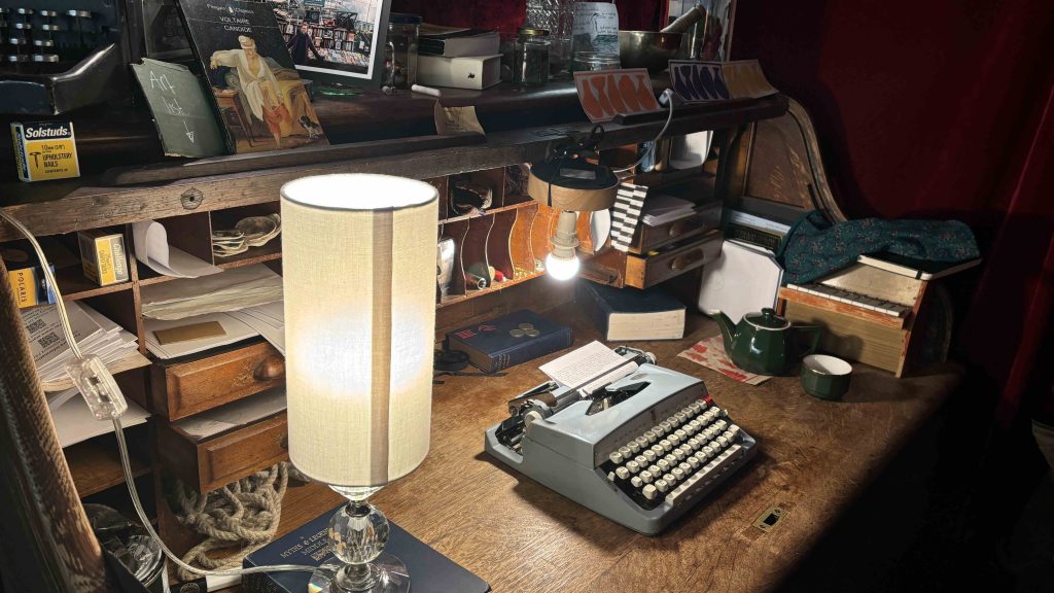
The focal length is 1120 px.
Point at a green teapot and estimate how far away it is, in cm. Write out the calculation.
Pixel: (765, 341)
Edge pixels: (721, 335), (815, 348)
Size in pixels = √((815 - 721)² + (348 - 335)²) = 95 px
Physical size ≈ 15.6 cm
Distance = focal length · physical size / size in pixels = 1120 · 15.6 / 95 = 183.9 cm
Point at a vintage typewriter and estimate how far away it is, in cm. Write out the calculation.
Pixel: (624, 441)
Edge pixels: (487, 432), (754, 452)
Size in pixels = √((754 - 487)² + (452 - 432)²) = 268 px
Physical size ≈ 36.2 cm
Distance = focal length · physical size / size in pixels = 1120 · 36.2 / 268 = 151.3 cm
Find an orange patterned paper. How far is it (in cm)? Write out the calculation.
Pixel: (719, 361)
Edge pixels: (692, 346), (763, 382)
Size in pixels = √((763 - 692)² + (382 - 346)²) = 80 px
Physical size ≈ 13.7 cm
Distance = focal length · physical size / size in pixels = 1120 · 13.7 / 80 = 191.8 cm
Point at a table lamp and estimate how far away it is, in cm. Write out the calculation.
Pixel: (357, 351)
Edge pixels: (357, 174), (360, 589)
Size in pixels = √((360 - 357)² + (589 - 174)²) = 415 px
Physical size ≈ 41.8 cm
Distance = focal length · physical size / size in pixels = 1120 · 41.8 / 415 = 112.8 cm
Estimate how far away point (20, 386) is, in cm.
83.8
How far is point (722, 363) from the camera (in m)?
1.885
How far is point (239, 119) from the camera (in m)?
1.317
